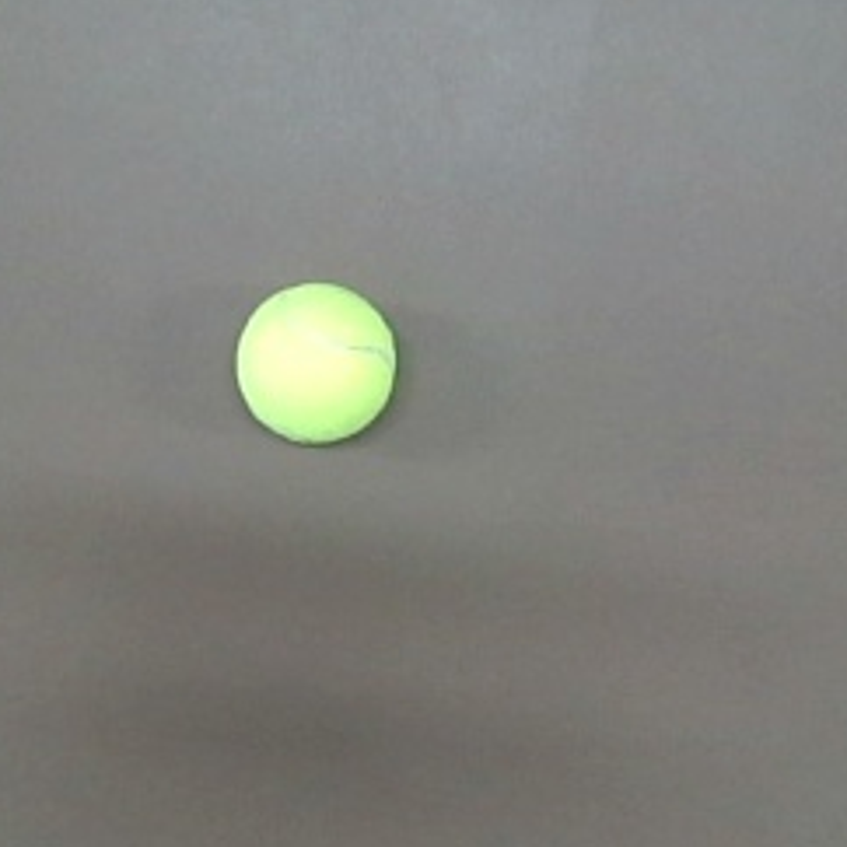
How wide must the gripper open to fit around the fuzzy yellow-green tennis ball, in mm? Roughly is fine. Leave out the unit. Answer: 63
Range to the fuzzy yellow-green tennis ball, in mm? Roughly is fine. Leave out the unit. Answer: 544
